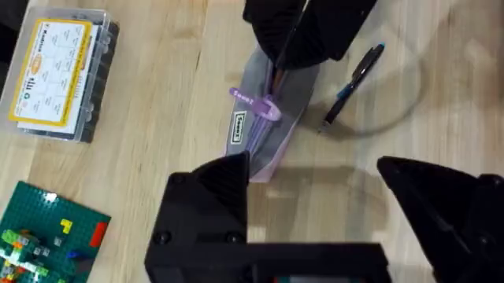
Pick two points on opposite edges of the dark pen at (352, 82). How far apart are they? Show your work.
Real size: about 14.4 cm
Edge pixels: (319, 131), (381, 43)
Size in the image = sqrt((381 - 319)^2 + (131 - 43)^2) = 108 px
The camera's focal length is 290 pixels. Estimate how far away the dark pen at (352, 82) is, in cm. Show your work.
Distance from the camera = focal length * real size / size in the image = 290 * 14.4 / 108 = 38.7 cm
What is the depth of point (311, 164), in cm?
37.3
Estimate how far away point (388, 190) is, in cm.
35.5
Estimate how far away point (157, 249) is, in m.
0.107
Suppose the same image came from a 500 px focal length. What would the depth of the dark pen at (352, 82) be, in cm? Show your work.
Distance from the camera = focal length * real size / size in the image = 500 * 14.4 / 108 = 66.7 cm
